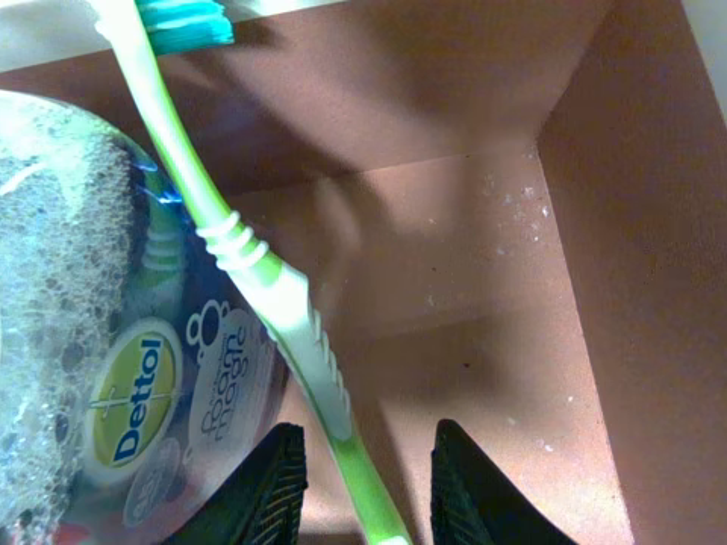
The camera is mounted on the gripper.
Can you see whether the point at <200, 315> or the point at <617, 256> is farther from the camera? Seen from the camera, of the point at <200, 315> and the point at <617, 256> the further one is the point at <617, 256>.
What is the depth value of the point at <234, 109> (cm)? Along the camera's viewing axis, the point at <234, 109> is 12 cm out.
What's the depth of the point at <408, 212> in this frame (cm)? In camera coordinates, the point at <408, 212> has a depth of 16 cm.
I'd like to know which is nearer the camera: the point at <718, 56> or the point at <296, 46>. Comparing how far the point at <718, 56> and the point at <296, 46> are from the camera, the nearer is the point at <718, 56>.
